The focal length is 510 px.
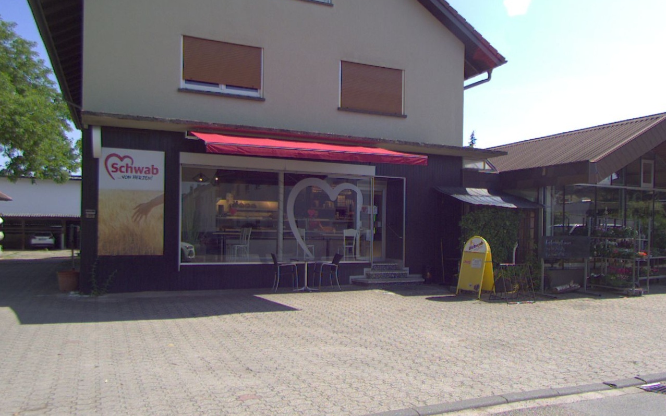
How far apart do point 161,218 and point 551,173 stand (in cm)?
984

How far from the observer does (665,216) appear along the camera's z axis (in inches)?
669

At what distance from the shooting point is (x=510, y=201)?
13705mm

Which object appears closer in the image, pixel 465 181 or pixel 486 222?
pixel 486 222

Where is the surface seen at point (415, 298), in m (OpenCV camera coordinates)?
(1.80, 1.91, 11.14)

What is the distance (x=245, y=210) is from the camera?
17592 millimetres

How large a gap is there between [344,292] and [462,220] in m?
3.69

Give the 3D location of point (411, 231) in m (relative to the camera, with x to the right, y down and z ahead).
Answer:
(2.19, 0.62, 14.30)

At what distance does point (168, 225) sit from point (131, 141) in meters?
1.97

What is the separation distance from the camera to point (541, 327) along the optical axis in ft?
27.5

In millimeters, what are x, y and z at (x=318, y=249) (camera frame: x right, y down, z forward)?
(-460, 1260, 15943)

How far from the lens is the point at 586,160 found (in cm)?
1264

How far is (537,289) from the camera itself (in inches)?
491

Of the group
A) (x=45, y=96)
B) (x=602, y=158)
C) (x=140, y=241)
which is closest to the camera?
(x=140, y=241)

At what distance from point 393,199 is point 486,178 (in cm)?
300

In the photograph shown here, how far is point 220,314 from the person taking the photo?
29.8 ft

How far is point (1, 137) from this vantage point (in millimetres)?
33473

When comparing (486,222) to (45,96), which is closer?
(486,222)

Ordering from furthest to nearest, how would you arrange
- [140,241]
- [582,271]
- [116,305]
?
[582,271], [140,241], [116,305]

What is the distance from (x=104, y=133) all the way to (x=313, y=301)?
5.74 m

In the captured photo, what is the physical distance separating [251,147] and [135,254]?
403 cm

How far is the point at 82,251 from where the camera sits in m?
11.0

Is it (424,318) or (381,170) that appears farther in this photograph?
(381,170)
